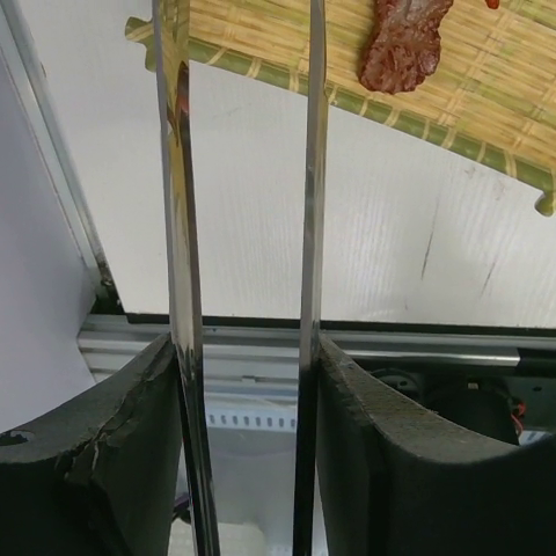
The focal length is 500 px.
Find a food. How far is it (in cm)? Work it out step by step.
Pixel: (400, 60)
Edges: (371, 36), (439, 51)
Apparent span = sqrt((439 - 371)^2 + (51 - 36)^2) = 70 px
Real span ≈ 2.9 cm
Distance from the camera = focal length * real span / apparent span = 500 * 2.9 / 70 = 20.7 cm
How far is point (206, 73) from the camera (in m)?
0.240
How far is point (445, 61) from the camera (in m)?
0.218
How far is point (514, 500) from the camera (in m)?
0.038
